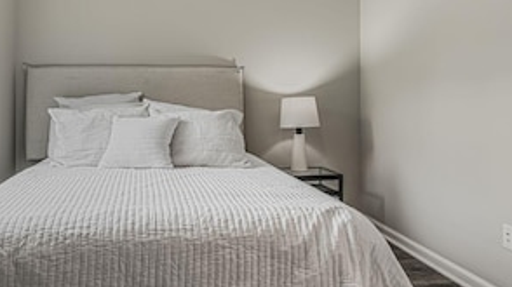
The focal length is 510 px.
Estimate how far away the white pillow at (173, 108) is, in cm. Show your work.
Edges: (145, 101), (211, 111)
Real span ≈ 43.0 cm
Span in pixels = √((211 − 145)² + (111 − 101)²) = 67 px
Distance = focal length × real span / span in pixels = 510 × 43.0 / 67 = 327.3 cm
